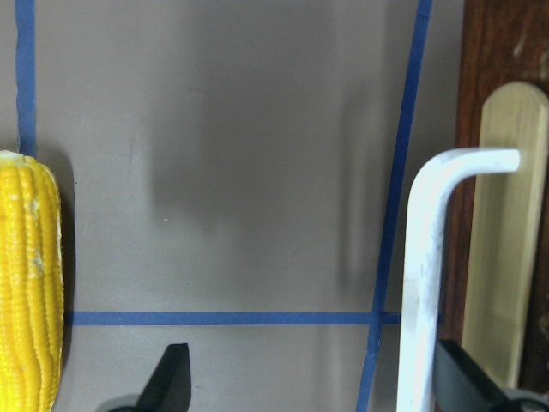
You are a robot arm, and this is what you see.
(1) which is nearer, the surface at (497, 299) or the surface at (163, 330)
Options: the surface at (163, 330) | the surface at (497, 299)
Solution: the surface at (497, 299)
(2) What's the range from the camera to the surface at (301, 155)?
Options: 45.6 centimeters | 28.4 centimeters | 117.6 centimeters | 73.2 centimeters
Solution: 28.4 centimeters
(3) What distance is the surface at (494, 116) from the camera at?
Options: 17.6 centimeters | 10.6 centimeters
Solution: 17.6 centimeters
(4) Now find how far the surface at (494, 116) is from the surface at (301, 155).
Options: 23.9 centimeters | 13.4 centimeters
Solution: 13.4 centimeters
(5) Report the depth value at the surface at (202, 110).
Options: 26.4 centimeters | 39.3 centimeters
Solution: 26.4 centimeters
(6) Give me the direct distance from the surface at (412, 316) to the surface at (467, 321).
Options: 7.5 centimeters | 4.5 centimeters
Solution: 4.5 centimeters
